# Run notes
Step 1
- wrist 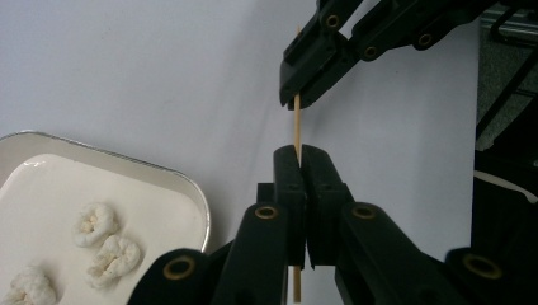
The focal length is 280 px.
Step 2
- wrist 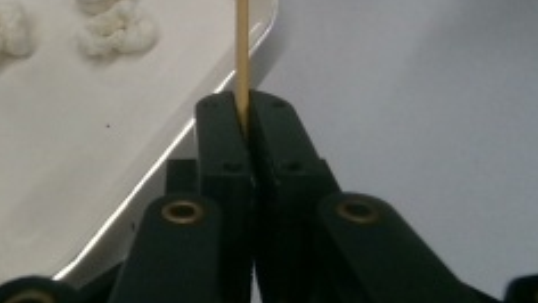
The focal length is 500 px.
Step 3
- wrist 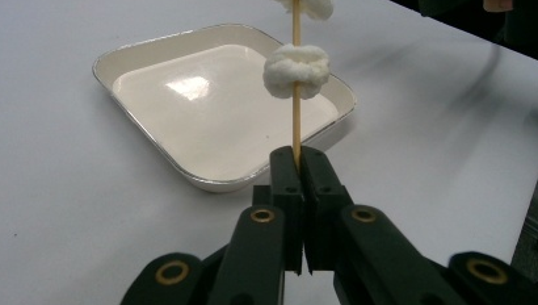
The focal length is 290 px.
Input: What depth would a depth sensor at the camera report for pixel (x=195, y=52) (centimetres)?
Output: 25.4
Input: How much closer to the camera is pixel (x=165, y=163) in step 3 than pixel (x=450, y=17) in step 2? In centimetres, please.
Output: 4.1
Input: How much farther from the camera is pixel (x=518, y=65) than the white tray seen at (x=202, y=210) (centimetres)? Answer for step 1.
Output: 67.9
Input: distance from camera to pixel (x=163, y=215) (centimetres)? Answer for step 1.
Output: 15.5
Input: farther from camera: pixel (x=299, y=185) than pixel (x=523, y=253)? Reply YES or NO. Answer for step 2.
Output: NO
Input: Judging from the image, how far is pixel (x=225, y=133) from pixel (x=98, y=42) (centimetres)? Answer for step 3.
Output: 15.5
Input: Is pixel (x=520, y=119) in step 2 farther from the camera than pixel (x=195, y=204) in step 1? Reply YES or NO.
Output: YES
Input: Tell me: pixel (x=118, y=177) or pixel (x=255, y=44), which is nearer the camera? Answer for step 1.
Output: pixel (x=118, y=177)
